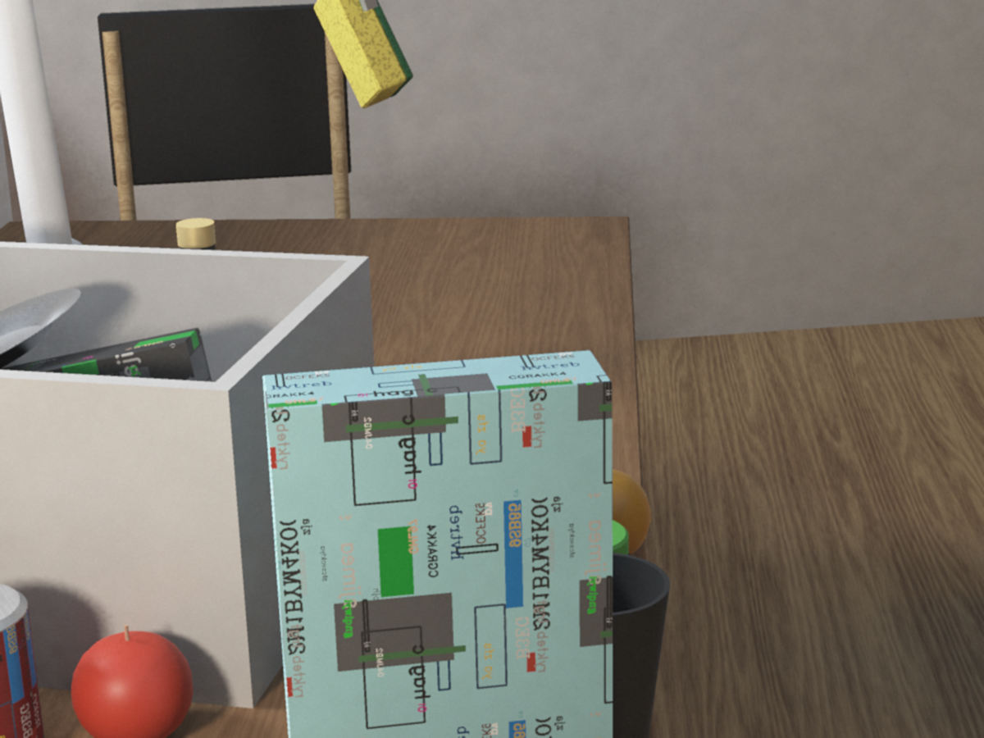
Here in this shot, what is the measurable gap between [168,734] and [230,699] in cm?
6.2

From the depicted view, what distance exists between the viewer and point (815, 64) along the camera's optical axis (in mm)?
3805

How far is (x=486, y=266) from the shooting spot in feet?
6.905

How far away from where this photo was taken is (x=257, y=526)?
1.136 metres

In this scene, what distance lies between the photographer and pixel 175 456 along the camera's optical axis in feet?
3.595

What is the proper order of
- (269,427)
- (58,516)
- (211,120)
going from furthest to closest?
(211,120)
(58,516)
(269,427)

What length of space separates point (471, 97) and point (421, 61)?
133mm

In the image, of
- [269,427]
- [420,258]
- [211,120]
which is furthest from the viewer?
[211,120]

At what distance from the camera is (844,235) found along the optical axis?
3945 mm

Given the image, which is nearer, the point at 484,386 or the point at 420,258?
the point at 484,386

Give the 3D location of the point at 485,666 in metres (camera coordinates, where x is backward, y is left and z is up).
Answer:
(-0.959, 0.004, -0.162)

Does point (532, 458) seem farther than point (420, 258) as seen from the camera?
No

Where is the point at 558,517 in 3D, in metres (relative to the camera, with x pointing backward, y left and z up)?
(-0.937, -0.036, -0.079)

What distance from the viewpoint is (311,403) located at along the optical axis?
896 millimetres

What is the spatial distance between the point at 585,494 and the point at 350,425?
13.2 cm

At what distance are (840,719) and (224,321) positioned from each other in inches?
52.91

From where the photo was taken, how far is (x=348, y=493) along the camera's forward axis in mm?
912

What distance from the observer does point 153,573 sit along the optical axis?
112.8 centimetres

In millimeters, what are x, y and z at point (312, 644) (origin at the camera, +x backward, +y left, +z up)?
(-937, 95, -146)

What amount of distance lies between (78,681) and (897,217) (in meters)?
3.139

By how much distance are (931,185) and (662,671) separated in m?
1.786

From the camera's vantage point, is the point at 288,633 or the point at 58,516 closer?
the point at 288,633

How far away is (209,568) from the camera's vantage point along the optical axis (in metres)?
1.117
